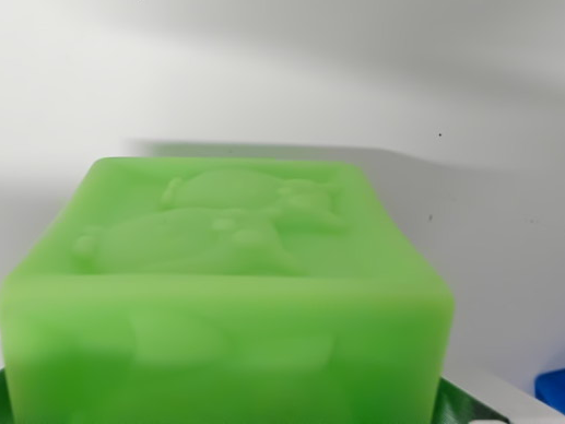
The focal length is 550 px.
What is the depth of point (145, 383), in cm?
7.3
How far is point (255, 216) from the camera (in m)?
0.085
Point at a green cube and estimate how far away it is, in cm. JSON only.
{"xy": [197, 290], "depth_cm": 6.8}
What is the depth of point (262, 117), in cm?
12.2
